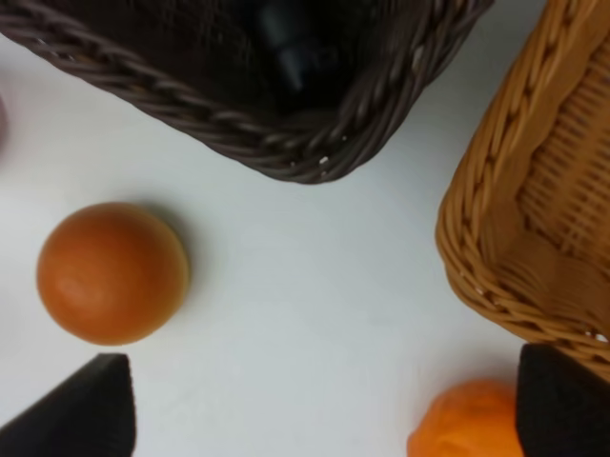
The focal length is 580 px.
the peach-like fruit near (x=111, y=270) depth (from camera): 25.0 centimetres
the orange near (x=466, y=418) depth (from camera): 23.2 centimetres
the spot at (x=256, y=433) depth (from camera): 29.7 centimetres
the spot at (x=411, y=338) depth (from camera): 28.4 centimetres
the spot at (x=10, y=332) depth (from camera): 30.3 centimetres
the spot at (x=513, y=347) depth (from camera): 28.0 centimetres
